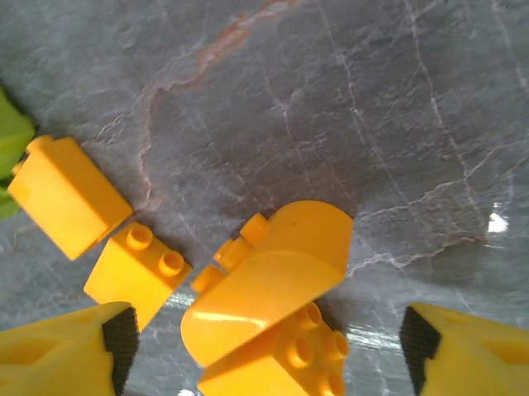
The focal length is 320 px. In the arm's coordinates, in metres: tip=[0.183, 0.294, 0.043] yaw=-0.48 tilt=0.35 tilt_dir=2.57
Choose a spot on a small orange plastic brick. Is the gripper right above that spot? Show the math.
Small orange plastic brick: at (138, 271)
Spot straight below the gripper: (269, 316)
Gap right in the picture ≈ -0.057 m
Gap up in the picture ≈ -0.006 m, after correcting for the viewing angle (in raw pixels, the point is above the landing spot)
Picture right, in the arm's axes = (cos(yaw), sin(yaw)) = (cos(-0.48), sin(-0.48)) = (0.887, -0.462)
Picture up, in the arm's axes = (-sin(yaw), cos(yaw)) = (0.462, 0.887)
Move = gap right × picture right + gap up × picture up = -0.057 × (0.887, -0.462) + (-0.006) × (0.462, 0.887) = (-0.053, 0.021) m
New position = tip + move = (0.183, 0.294) + (-0.053, 0.021) = (0.130, 0.315) m
Length of the move = √((-0.053)² + 0.021²) = 0.057 m
Lined up (within 0.02 m)? 0.057 ≥ 0.02, so no
